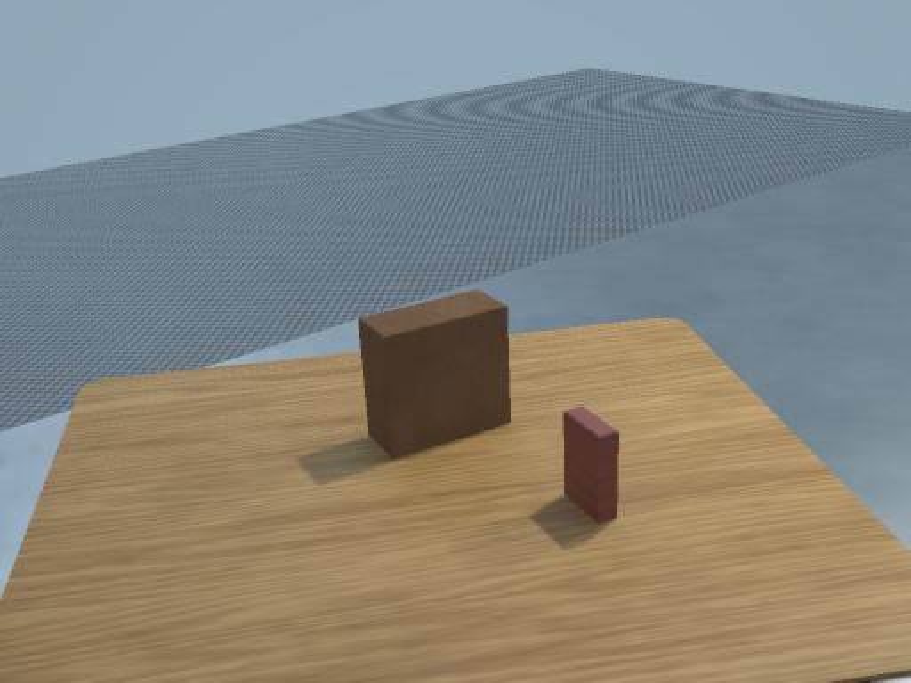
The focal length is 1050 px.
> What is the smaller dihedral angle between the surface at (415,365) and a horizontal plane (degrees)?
About 90 deg.
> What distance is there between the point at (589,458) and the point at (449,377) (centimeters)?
About 11.1 cm.
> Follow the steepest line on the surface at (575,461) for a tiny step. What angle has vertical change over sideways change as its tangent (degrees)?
About 90 deg.
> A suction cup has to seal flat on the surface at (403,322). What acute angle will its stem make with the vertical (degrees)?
About 2 deg.
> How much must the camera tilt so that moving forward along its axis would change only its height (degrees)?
About 67 deg.
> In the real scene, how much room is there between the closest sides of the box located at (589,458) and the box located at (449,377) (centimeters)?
About 8.4 cm.
